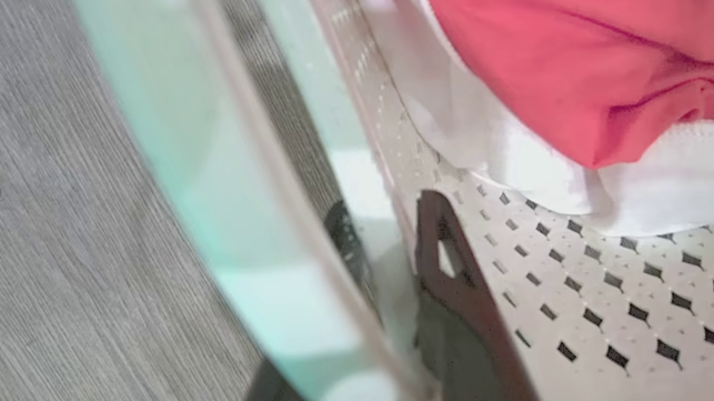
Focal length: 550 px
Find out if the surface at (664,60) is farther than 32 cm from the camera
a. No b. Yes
a.
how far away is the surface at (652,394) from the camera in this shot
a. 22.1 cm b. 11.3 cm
b.
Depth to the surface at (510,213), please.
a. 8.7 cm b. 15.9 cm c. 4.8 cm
b.
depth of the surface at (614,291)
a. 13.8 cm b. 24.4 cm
a.
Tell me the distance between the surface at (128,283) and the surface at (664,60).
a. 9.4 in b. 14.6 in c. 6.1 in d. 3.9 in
b.
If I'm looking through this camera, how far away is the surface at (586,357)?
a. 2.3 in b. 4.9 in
b.
